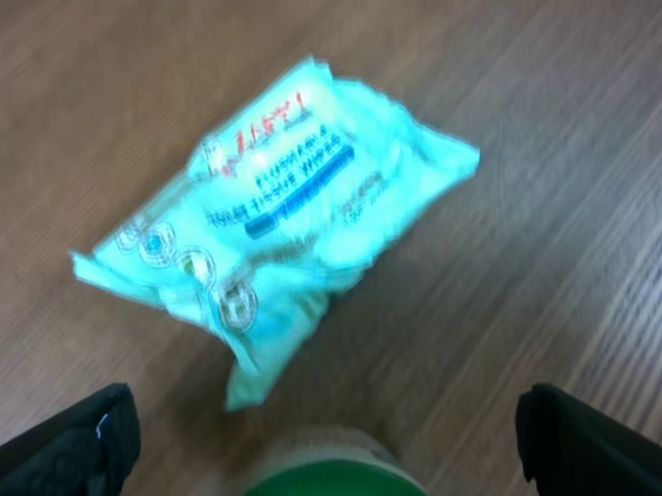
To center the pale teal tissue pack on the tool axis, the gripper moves two centimetres left and two centimetres up.
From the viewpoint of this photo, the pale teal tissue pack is fifteen centimetres away.
